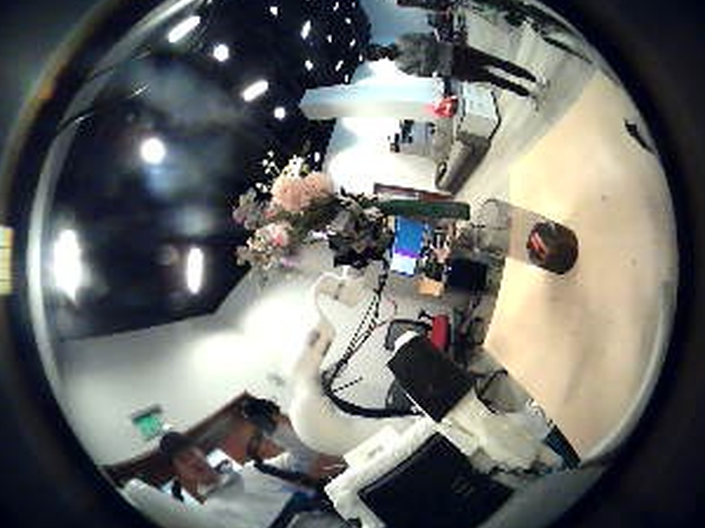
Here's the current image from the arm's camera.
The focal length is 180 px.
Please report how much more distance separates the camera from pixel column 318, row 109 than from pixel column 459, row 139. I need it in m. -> roughly 1.35 metres
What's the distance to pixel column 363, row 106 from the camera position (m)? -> roughly 3.01 metres
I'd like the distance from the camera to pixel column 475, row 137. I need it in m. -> roughly 1.84 metres
